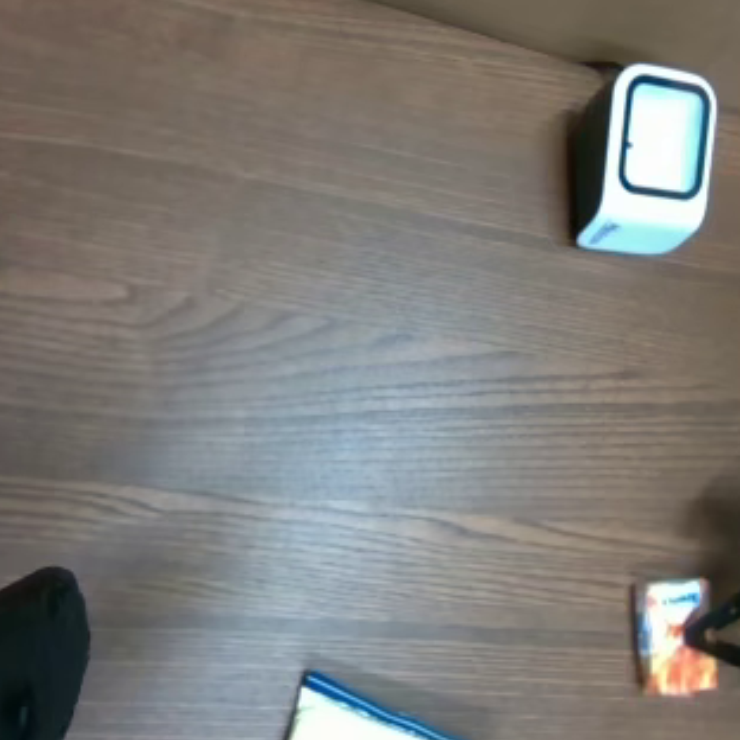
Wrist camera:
Operator: Is the white barcode scanner less broad than 6 centimetres? (yes/no)
Robot: no
Operator: Say whether the small packet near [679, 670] appears up or down from the white barcode scanner in the image.
Robot: down
Operator: For horizontal centring in the photo, must the white barcode scanner travel left or right?
Robot: left
